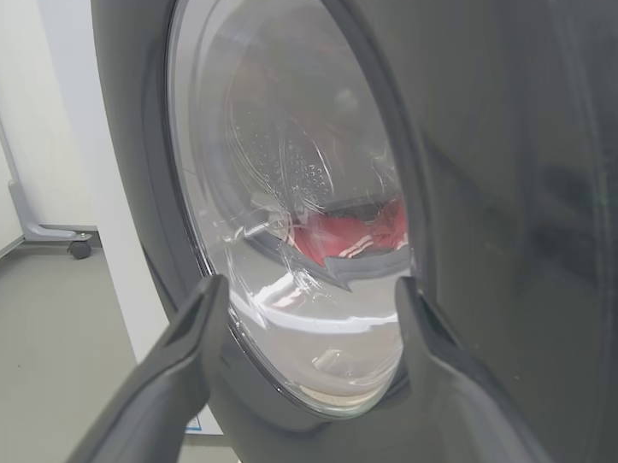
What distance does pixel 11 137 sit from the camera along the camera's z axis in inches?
40.62

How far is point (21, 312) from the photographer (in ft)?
2.803

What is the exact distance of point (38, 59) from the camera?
3.093ft

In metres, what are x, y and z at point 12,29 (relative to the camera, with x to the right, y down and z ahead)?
(-0.651, -0.444, 0.919)

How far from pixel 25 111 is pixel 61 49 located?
0.773m

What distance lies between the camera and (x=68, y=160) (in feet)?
3.434

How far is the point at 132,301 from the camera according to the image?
499 mm

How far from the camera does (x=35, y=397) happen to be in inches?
25.92

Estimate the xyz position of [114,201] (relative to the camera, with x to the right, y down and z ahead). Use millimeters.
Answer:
(-204, -32, 441)

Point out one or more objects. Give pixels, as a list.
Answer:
- door glass (285, 175)

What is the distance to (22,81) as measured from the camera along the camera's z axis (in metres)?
0.969

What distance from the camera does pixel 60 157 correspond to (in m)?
1.043
